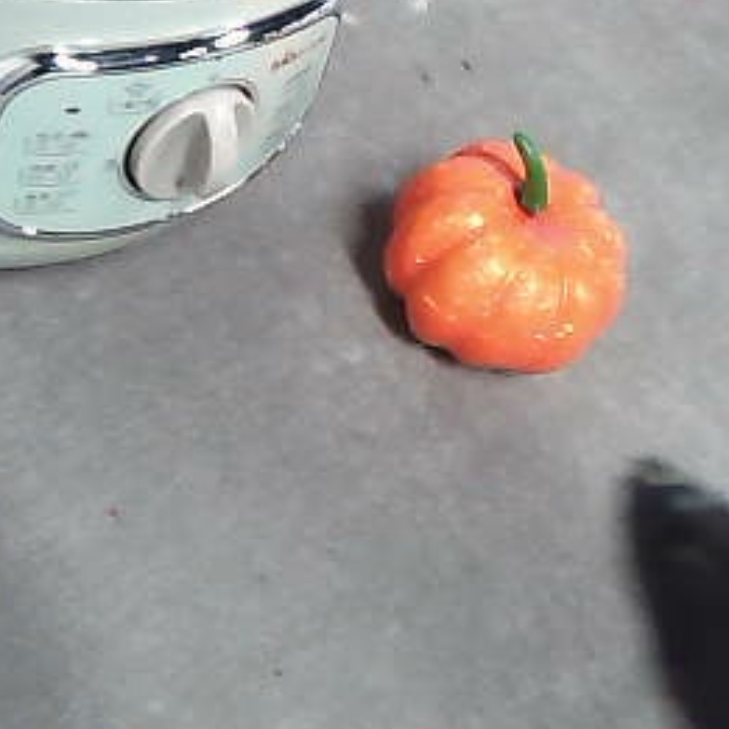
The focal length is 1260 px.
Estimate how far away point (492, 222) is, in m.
0.429
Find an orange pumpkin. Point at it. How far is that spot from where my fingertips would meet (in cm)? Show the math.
Where the fingertips would meet: at (301, 506), depth ≈ 13.3 cm
Orange pumpkin: at (509, 255), depth ≈ 42.3 cm
Forward = object depth − fingertip depth = 42.3 − 13.3 = 29.0 cm
Right of the fingertips ≈ 6.9 cm
Down from the fingertips ≈ -2.5 cm
Distance = √(forward² + right² + down²) = √(29.0² + 6.9² + (-2.5)²) = 29.9 cm
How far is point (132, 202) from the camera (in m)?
0.368
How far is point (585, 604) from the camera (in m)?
0.408
